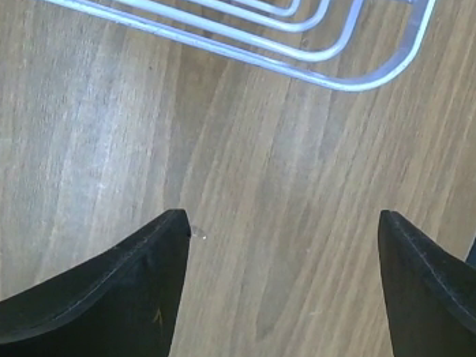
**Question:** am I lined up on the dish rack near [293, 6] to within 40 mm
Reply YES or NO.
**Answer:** YES

